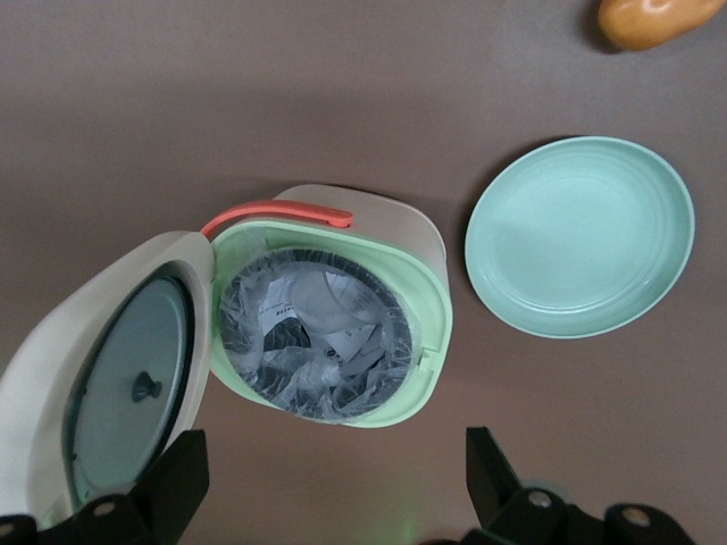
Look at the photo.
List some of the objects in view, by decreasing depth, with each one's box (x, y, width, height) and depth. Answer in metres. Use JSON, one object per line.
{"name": "light green plate", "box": [466, 136, 229, 202], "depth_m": 0.424}
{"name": "clear plastic bag", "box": [219, 249, 199, 173], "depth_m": 0.310}

